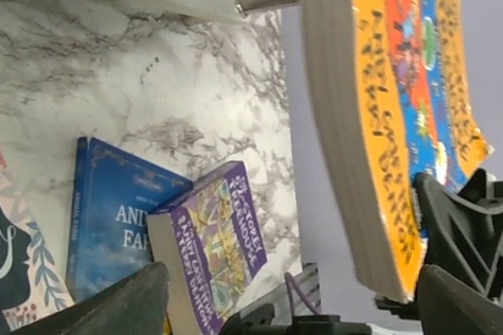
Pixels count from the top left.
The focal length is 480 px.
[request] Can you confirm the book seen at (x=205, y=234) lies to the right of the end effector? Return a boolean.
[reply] False
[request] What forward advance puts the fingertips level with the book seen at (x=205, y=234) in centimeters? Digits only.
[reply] 19.5
